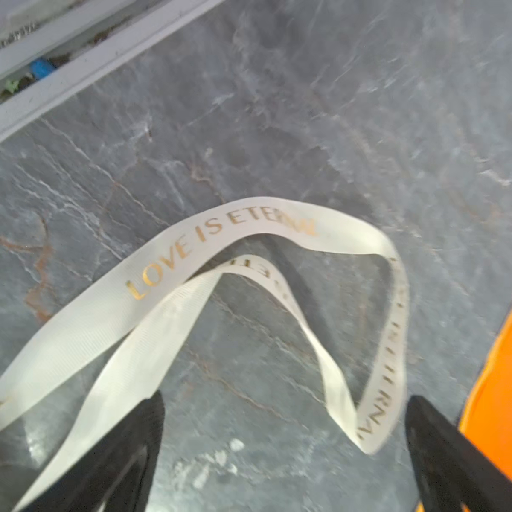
In a straight line, how far is the cream ribbon at 142,303 from the fingertips? A rough figure will do. around 0.08m
